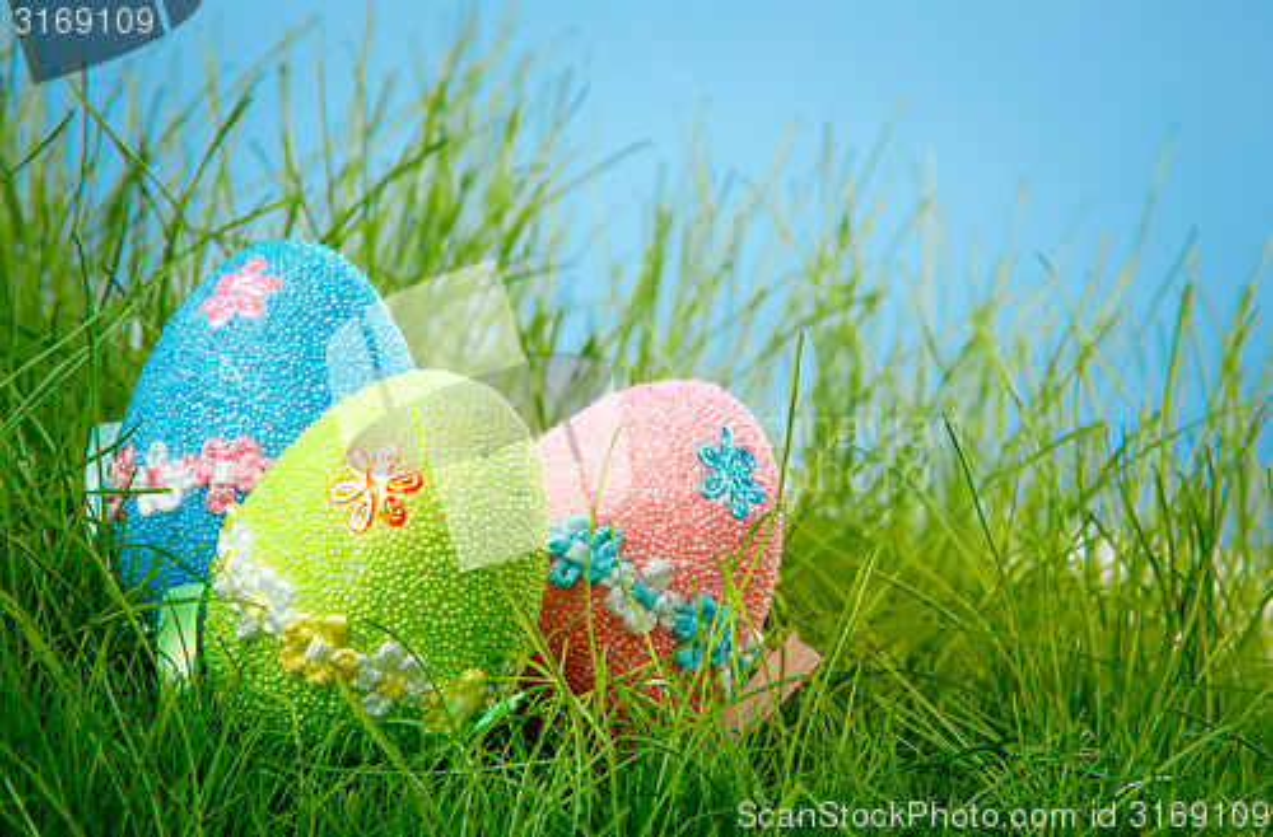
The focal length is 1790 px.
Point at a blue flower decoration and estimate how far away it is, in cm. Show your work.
Pixel: (729, 474)
Edges: (721, 426), (744, 515)
Span in pixels = √((744 - 721)² + (515 - 426)²) = 92 px
True span ≈ 1.6 cm
Distance = focal length · true span / span in pixels = 1790 · 1.6 / 92 = 31.1 cm
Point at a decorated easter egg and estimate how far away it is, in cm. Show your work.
Pixel: (385, 563)
Edges: (271, 711), (507, 403)
Span in pixels = √((507 - 271)² + (711 - 403)²) = 388 px
True span ≈ 5.9 cm
Distance = focal length · true span / span in pixels = 1790 · 5.9 / 388 = 27.2 cm
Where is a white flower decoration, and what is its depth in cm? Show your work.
Pixel: (390, 680)
Edges: (360, 690), (423, 667)
Span in pixels = √((423 - 360)² + (690 - 667)²) = 67 px
True span ≈ 1.0 cm
Distance = focal length · true span / span in pixels = 1790 · 1.0 / 67 = 26.7 cm
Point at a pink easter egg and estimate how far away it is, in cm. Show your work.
Pixel: (660, 535)
Edges: (647, 680), (673, 382)
Span in pixels = √((673 - 647)² + (680 - 382)²) = 299 px
True span ≈ 5.0 cm
Distance = focal length · true span / span in pixels = 1790 · 5.0 / 299 = 29.9 cm
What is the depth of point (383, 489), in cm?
27.1
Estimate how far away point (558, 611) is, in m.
0.30
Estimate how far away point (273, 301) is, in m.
0.30
